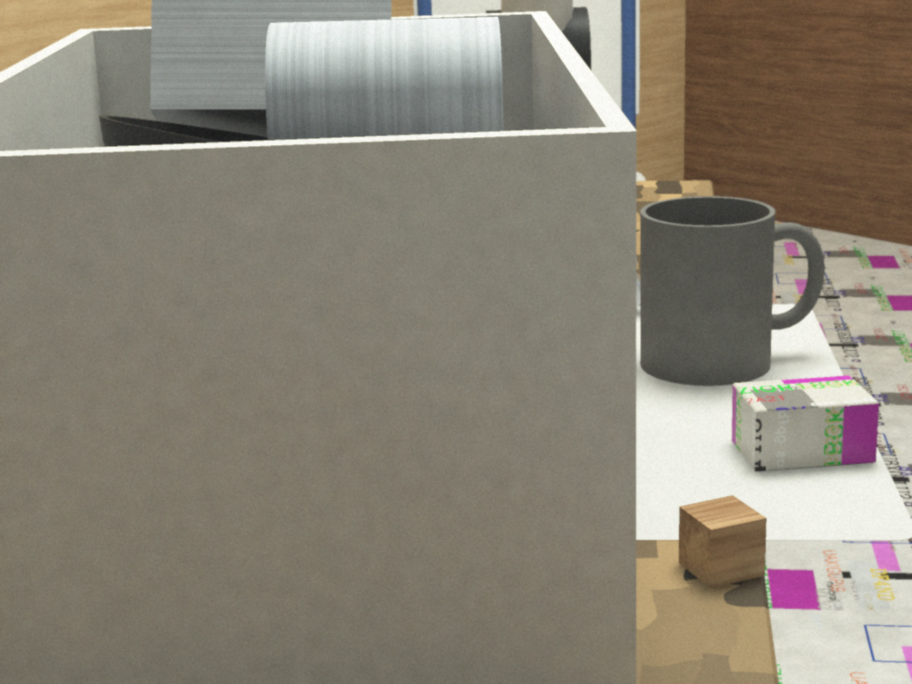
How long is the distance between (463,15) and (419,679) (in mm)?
425

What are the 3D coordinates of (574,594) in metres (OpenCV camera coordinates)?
(0.042, 0.090, 0.550)

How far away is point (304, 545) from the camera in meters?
0.54

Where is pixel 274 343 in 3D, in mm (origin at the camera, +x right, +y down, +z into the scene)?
(-61, 0, 519)

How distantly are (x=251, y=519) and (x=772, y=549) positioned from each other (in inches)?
77.95

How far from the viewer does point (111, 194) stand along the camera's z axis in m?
0.50

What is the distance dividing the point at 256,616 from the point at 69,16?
2910 millimetres

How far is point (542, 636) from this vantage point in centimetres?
55.5

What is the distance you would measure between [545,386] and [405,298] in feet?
0.19

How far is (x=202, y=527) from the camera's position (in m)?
0.54

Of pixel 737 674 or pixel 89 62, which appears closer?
pixel 737 674

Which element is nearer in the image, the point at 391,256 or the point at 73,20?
the point at 391,256

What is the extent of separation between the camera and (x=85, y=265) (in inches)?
20.04

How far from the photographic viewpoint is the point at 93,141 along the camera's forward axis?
33.07 inches

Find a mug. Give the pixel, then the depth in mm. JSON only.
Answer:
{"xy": [715, 289], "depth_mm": 893}

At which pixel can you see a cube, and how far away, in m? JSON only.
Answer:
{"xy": [722, 541], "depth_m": 0.663}

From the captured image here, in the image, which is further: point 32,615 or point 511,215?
point 32,615

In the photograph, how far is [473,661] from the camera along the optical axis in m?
0.56

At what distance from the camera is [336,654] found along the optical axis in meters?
0.56
